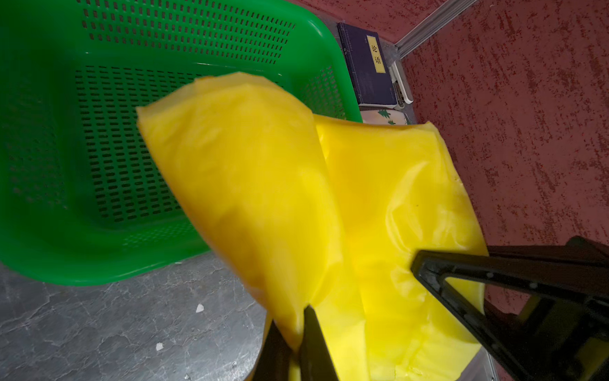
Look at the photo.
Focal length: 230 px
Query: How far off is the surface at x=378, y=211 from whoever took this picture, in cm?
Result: 15.3 centimetres
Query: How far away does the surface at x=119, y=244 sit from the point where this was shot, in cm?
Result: 18.0 centimetres
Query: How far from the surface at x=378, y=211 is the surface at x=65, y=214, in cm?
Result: 26.0 centimetres
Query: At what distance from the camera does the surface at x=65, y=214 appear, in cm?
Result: 19.4 centimetres
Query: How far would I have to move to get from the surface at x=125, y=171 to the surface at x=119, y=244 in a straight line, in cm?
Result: 10.2 centimetres
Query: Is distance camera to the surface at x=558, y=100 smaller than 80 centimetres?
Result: Yes
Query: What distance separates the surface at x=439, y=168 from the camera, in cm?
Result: 15.9 centimetres
